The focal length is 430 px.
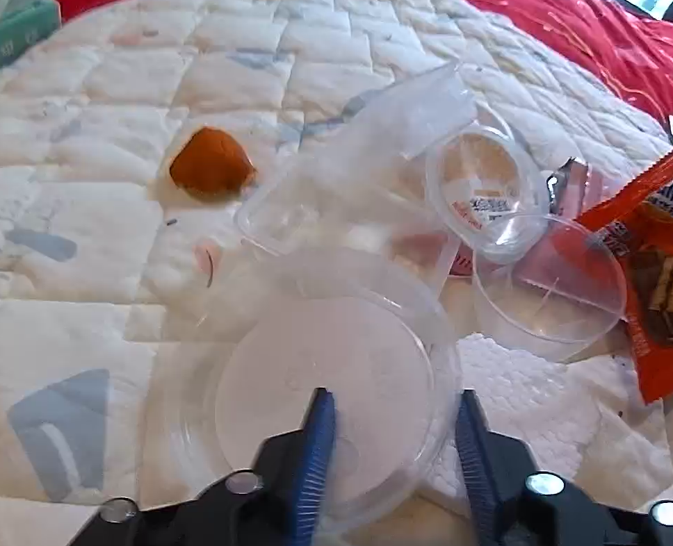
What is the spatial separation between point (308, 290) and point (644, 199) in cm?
15.4

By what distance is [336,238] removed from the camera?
0.672ft

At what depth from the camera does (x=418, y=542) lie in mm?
118

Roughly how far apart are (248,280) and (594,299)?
0.16m

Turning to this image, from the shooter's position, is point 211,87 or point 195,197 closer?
point 195,197

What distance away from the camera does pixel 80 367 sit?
13.5cm

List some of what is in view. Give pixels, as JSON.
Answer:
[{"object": "clear round lid", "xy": [364, 355]}]

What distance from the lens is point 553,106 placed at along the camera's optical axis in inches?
13.39

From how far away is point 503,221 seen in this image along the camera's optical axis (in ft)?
0.63

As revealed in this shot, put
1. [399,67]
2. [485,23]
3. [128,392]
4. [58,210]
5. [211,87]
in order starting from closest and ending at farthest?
[128,392] < [58,210] < [211,87] < [399,67] < [485,23]

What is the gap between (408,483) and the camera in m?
0.11

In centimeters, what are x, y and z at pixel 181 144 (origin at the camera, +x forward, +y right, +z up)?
(23.0, -9.1, 7.4)

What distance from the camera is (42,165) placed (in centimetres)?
19.8

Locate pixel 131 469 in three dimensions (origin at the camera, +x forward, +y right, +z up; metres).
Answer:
(0.118, -0.069, -0.062)

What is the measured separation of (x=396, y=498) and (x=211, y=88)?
26.5cm

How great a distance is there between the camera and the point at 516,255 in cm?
19.3

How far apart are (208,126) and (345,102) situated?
90 millimetres

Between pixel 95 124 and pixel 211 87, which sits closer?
pixel 95 124
